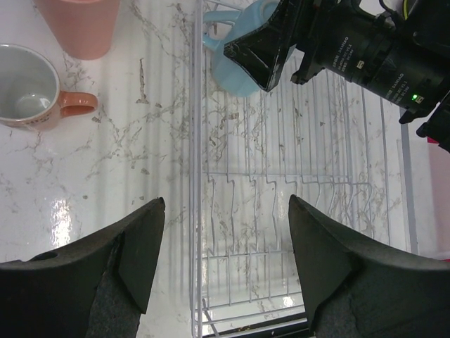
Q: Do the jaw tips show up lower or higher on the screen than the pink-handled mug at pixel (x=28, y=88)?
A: lower
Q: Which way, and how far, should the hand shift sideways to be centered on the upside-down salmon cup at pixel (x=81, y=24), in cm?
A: left: 13 cm
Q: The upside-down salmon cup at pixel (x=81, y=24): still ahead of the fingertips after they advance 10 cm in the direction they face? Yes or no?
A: yes
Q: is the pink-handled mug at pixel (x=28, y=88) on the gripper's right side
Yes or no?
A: no
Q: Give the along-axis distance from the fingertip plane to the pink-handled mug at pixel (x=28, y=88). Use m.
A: 0.18 m
